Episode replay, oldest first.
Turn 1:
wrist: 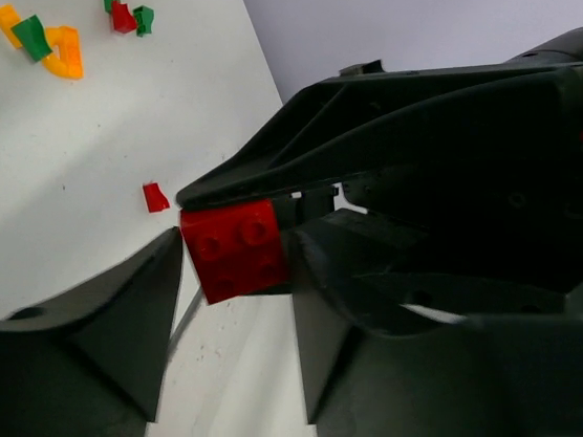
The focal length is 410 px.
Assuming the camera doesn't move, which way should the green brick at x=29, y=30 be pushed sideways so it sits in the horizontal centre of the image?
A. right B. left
A
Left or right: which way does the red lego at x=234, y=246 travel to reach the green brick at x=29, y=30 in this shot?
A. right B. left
B
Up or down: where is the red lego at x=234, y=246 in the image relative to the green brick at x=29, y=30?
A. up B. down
B
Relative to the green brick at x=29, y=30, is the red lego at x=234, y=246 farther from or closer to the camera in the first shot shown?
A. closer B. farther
A
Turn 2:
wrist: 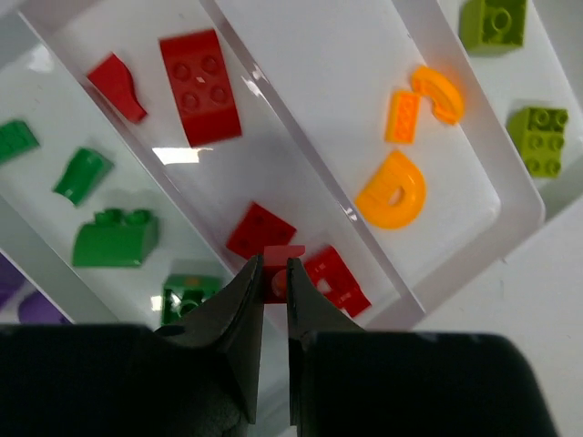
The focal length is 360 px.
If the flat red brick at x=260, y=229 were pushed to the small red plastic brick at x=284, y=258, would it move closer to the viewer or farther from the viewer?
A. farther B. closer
B
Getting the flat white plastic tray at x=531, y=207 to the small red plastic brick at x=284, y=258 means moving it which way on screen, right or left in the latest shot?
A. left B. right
A
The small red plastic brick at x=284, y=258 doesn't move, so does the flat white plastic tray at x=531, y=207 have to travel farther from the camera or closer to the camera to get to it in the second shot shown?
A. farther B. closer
B
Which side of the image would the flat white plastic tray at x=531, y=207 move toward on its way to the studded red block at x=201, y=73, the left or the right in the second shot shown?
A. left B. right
A
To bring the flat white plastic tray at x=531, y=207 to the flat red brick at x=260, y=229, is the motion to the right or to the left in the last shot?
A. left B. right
A
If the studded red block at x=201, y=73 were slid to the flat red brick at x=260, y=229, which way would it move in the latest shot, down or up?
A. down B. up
A
